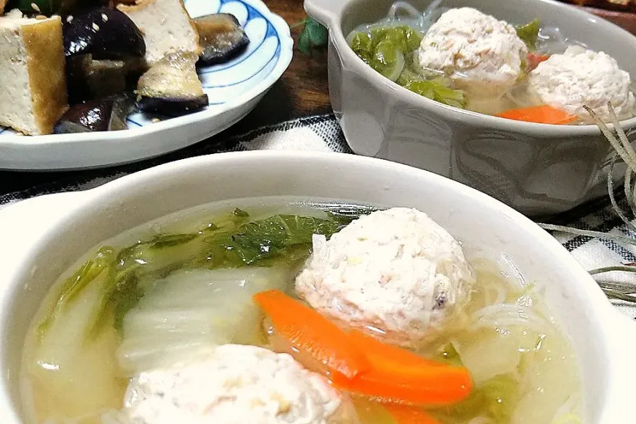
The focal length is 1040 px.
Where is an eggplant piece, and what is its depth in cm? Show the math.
Position in the image: (103, 34)
Endpoints: (64, 31), (144, 39)
Apparent span = sqrt((144 - 64)^2 + (39 - 31)^2) = 80 px
Real span ≈ 2.9 cm
Depth = focal length * real span / apparent span = 1040 * 2.9 / 80 = 37.7 cm
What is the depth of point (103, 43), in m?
0.38
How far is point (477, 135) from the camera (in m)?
0.33
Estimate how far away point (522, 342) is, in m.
0.28
